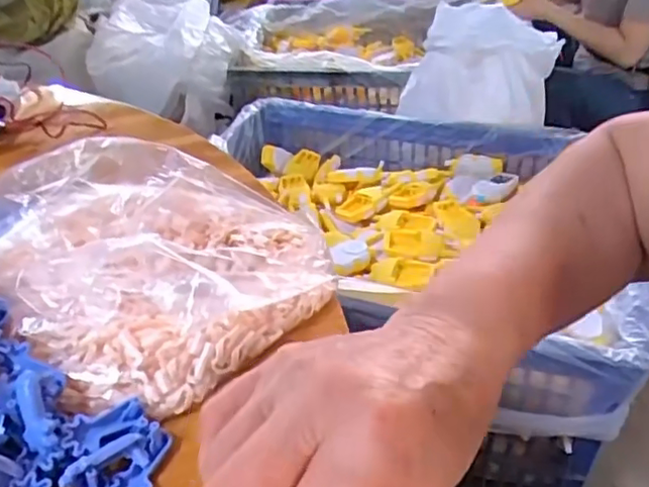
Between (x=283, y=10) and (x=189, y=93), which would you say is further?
(x=283, y=10)

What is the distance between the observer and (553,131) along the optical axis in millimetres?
1256

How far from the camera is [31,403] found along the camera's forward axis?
11.74 inches

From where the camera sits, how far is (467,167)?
4.340 ft

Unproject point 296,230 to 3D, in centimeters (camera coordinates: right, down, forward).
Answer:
(-1.9, -0.8, 41.5)

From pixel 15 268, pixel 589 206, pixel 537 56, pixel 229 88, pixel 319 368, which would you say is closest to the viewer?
pixel 319 368

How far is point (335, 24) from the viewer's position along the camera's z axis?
223.9cm

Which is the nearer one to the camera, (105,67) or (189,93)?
(105,67)

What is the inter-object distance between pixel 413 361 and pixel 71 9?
1.418 m

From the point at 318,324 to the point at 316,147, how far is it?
127.8 cm

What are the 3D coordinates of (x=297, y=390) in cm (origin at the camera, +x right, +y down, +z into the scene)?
(-0.8, 4.6, 19.4)

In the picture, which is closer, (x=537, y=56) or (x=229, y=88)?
(x=537, y=56)

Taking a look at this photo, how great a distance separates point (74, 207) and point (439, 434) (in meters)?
0.326

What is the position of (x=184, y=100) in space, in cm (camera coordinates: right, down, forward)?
(-35.8, -36.5, 158.7)

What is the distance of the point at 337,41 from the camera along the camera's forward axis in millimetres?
2294

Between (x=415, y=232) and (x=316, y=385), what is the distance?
951 mm

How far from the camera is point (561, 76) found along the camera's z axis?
1.392 m

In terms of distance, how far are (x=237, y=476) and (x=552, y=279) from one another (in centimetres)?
17.0

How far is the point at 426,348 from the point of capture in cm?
21.8

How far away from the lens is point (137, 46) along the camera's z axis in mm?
1388

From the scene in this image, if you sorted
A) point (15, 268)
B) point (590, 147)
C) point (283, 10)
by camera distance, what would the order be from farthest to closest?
point (283, 10)
point (15, 268)
point (590, 147)

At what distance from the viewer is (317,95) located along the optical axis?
172.9cm

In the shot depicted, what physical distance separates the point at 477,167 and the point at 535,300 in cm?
109.8
